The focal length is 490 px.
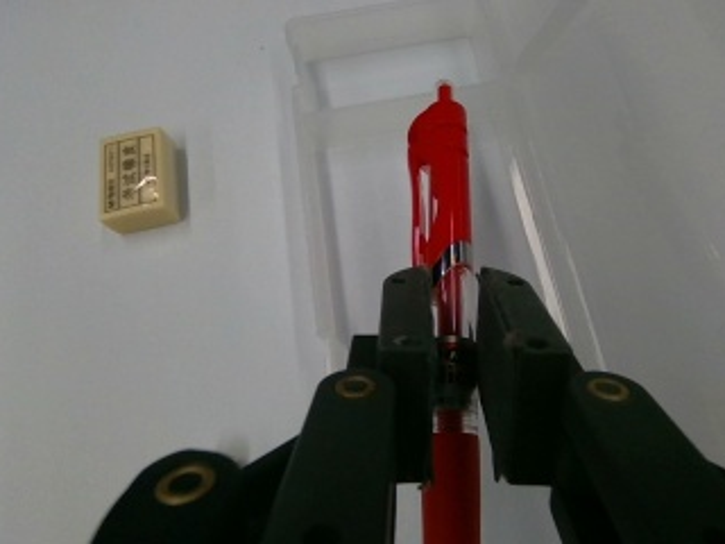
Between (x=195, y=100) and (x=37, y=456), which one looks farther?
(x=195, y=100)

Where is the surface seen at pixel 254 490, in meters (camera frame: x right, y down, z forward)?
(-0.013, 0.027, 0.062)

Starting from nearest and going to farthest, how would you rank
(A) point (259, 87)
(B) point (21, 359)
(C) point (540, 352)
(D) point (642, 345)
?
(C) point (540, 352)
(D) point (642, 345)
(B) point (21, 359)
(A) point (259, 87)

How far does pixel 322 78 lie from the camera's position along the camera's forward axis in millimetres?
192

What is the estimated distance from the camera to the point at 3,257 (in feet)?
0.601

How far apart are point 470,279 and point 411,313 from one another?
2.4 centimetres

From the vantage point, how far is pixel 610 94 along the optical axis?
17.3 centimetres

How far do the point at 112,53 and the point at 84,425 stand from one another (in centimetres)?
14.7

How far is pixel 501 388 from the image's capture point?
75 mm

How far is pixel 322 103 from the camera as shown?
0.188 m

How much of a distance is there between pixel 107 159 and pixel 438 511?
0.157m

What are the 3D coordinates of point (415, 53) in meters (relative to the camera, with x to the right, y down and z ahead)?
(0.021, -0.085, 0.191)

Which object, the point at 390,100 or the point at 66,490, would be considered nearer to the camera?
the point at 66,490

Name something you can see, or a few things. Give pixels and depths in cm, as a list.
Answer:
- eraser [137, 177]: 17.2 cm
- red pen [440, 193]: 10.1 cm

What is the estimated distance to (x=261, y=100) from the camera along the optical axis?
0.192 metres

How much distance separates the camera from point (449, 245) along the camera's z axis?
0.098 meters

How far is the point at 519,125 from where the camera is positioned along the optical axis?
0.174 meters

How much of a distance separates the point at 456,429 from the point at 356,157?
115 millimetres
